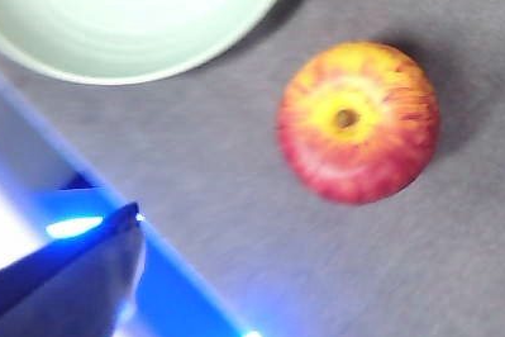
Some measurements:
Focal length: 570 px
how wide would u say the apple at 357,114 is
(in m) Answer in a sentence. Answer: A gripper closing on the apple at 357,114 needs an opening of about 0.069 m.
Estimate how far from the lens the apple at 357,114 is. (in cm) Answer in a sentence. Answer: Seen from the camera, the apple at 357,114 lies at a depth of 23.8 cm.
